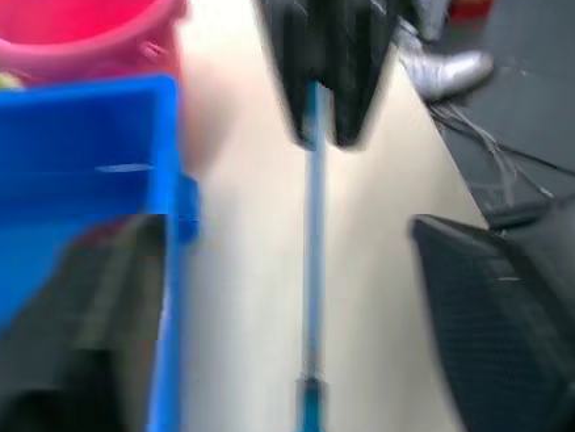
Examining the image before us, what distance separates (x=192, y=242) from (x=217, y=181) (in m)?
0.044

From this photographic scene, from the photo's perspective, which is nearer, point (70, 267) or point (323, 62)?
point (70, 267)

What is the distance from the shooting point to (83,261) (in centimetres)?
6.9

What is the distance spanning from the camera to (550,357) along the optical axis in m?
0.058

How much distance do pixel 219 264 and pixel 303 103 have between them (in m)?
0.164

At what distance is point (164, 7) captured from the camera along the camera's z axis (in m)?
0.263

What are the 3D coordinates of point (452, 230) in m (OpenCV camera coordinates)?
(0.027, 0.002, 0.086)

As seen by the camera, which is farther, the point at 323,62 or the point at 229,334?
the point at 229,334

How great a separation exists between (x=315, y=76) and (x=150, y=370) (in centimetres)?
7.4

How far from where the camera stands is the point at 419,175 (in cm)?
31.3

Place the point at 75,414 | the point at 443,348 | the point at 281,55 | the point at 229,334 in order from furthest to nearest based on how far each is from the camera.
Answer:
the point at 229,334, the point at 281,55, the point at 443,348, the point at 75,414

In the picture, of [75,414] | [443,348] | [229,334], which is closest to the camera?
[75,414]

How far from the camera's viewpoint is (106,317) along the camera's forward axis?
0.059 metres

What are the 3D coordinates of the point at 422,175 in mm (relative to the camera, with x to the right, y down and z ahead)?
(80, -24, 313)

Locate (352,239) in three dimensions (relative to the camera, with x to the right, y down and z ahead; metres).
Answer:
(0.035, 0.013, 0.281)

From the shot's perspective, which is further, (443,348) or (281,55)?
(281,55)

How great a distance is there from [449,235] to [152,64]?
22.9cm

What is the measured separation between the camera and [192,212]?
27.2 cm

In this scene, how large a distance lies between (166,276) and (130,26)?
20.3 centimetres

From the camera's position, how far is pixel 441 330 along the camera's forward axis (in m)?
0.087

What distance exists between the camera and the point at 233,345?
24.3cm

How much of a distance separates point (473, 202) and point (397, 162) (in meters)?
0.050

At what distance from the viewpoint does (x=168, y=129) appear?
237 millimetres
